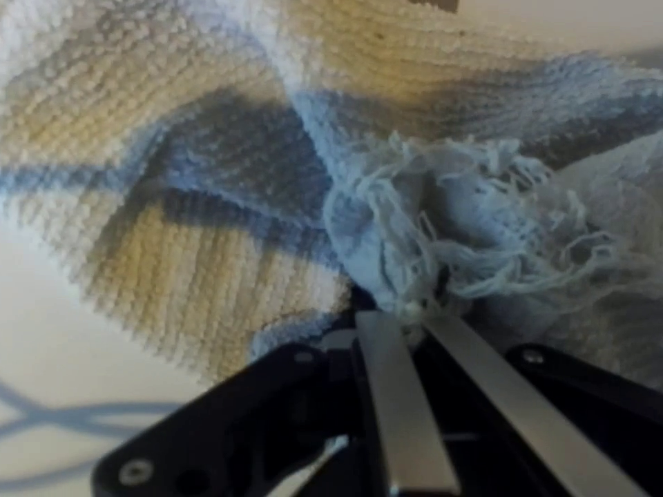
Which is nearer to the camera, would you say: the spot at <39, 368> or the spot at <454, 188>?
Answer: the spot at <454, 188>
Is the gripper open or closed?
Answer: The gripper looks closed or nearly closed, with its two fingers close together at the tips.
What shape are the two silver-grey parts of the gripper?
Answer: Long, straight, narrow strips
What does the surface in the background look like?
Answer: It is a plain, pale off-white surface with some shadows falling across it.
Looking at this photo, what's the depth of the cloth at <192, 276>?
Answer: roughly 6.0 inches
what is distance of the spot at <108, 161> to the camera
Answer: roughly 5.4 inches
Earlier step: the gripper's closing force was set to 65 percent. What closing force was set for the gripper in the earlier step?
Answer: The closing force was set to 65 percent.
